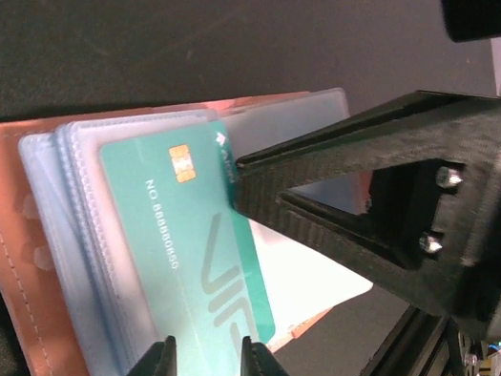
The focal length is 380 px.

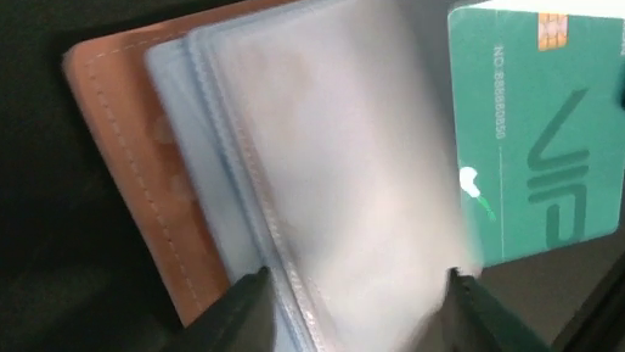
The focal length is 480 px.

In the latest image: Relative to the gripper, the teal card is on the right.
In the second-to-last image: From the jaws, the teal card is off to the left as seen in the photo.
